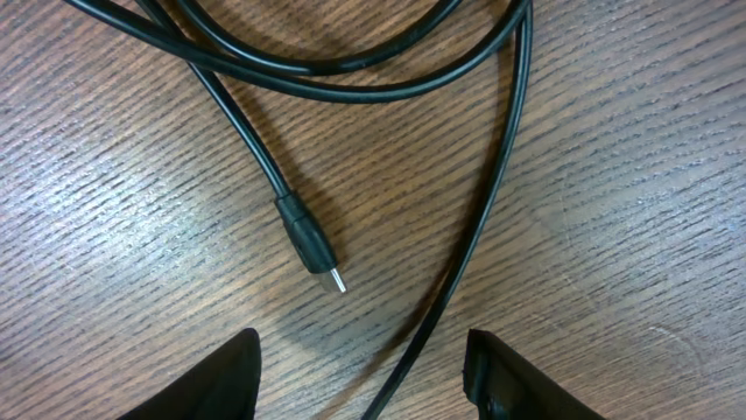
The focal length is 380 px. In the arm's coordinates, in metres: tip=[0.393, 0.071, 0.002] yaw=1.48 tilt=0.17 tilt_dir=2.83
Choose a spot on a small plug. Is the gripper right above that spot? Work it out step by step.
Small plug: pixel (315, 250)
Where the gripper would land: (367, 320)
Gap right in the image ≈ -0.013 m
Gap up in the image ≈ 0.024 m
Image right, in the arm's axes = (cos(yaw), sin(yaw)) = (cos(1.48), sin(1.48)) = (0.091, 0.996)
Image up, in the arm's axes = (-sin(yaw), cos(yaw)) = (-0.996, 0.091)
Move = gap right * image right + gap up * image up = -0.013 * (0.091, 0.996) + 0.024 * (-0.996, 0.091) = (-0.025, -0.011) m
Goal = tip + move = (0.393, 0.071) + (-0.025, -0.011) = (0.368, 0.060) m
Length of the move = sqrt((-0.025)^2 + (-0.011)^2) = 0.027 m
Lined up (within 0.02 m)? 0.027 >= 0.02, so no
